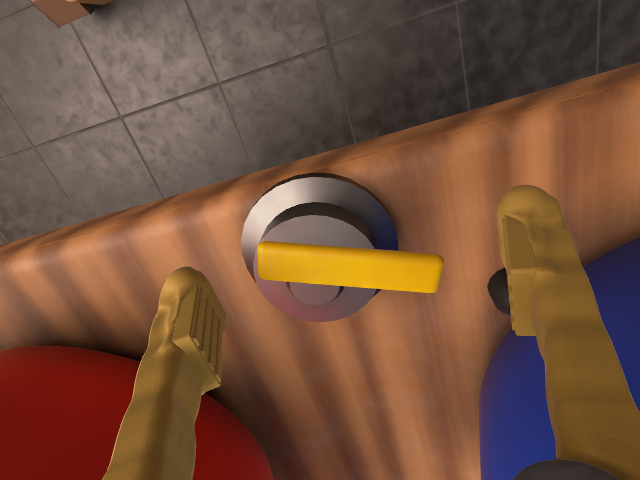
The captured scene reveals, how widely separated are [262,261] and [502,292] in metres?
0.083

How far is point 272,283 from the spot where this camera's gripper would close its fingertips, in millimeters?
98

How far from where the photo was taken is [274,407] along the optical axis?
32.6 cm

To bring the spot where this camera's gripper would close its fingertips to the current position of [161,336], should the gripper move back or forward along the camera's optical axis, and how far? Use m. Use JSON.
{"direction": "back", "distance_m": 0.022}

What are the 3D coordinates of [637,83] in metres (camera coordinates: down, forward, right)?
(-0.081, 0.194, 0.164)

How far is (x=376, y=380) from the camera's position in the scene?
0.301m

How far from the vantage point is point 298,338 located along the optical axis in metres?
0.285

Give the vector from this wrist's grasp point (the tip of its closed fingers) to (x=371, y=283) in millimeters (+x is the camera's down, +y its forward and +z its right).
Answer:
(8, 3, 9)

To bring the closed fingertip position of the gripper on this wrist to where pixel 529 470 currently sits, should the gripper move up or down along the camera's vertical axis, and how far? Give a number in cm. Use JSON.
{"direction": "down", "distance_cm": 2.3}

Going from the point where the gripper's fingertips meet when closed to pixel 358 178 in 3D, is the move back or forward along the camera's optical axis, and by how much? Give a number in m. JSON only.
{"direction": "forward", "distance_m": 0.087}

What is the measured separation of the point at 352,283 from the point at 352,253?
1.2 cm

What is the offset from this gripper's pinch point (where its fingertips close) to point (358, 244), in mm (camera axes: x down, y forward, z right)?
(-5, 73, 11)

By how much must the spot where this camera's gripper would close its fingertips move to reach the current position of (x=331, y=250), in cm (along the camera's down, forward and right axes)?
(-0.4, -0.1, -0.6)

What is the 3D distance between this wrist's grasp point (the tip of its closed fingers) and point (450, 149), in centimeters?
11.5

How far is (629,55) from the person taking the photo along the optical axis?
34.86 inches

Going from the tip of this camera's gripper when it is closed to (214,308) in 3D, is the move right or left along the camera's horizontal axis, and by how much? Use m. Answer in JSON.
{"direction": "left", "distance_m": 0.048}

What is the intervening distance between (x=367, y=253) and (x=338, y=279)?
15 millimetres

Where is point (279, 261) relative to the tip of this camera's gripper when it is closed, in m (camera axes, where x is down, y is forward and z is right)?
(0.000, 0.001, -0.024)

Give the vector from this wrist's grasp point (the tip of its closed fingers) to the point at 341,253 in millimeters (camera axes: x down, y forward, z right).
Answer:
(-3, -1, -2)

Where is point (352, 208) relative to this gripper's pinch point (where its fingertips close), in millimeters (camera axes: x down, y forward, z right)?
(-26, 83, 9)
